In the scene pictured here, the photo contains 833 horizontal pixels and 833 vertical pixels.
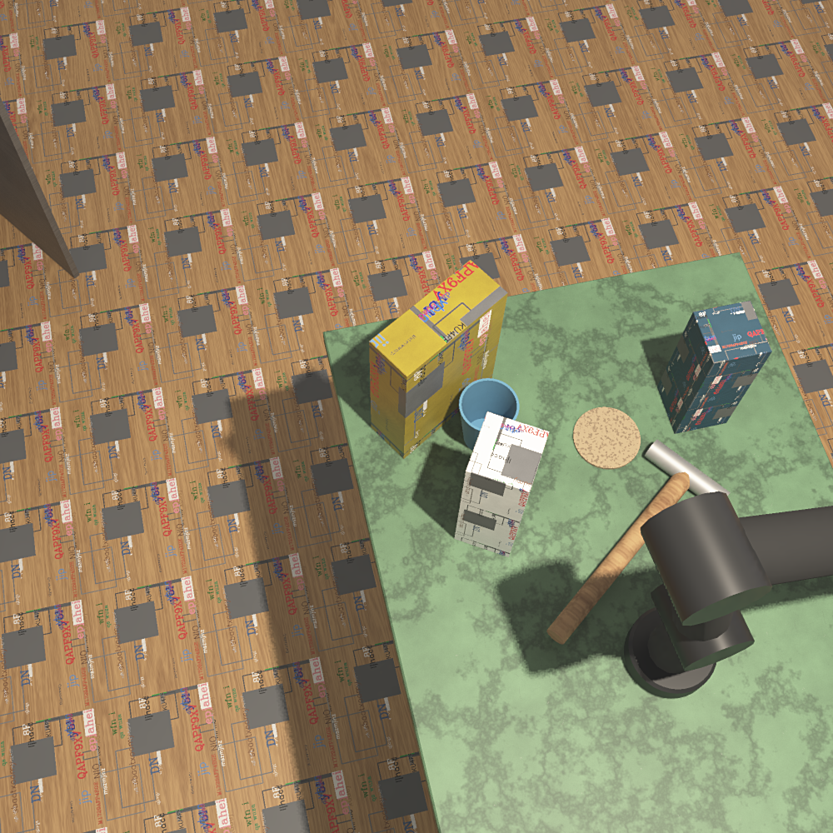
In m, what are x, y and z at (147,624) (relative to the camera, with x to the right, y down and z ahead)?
(-0.510, 0.394, 2.117)

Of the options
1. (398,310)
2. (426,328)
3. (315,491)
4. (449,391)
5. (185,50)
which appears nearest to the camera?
(426,328)

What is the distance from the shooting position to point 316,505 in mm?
2230

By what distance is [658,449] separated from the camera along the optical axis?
4.576ft

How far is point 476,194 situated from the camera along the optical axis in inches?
101.27

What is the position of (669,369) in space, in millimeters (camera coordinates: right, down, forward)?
(318, -59, 1405)

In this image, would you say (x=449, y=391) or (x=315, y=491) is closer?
(x=449, y=391)

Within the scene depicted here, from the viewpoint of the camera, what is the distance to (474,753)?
1254 millimetres

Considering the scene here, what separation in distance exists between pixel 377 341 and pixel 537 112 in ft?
5.344

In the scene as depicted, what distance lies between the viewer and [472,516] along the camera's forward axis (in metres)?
1.277

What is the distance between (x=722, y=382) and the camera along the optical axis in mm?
1319

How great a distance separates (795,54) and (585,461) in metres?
1.825

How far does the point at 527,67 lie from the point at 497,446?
70.96 inches

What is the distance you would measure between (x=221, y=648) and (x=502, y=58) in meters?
1.580

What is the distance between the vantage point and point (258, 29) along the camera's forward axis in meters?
2.774

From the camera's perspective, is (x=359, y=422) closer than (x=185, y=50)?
Yes

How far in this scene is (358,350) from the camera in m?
1.475

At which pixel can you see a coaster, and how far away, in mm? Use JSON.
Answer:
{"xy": [606, 438], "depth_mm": 1424}
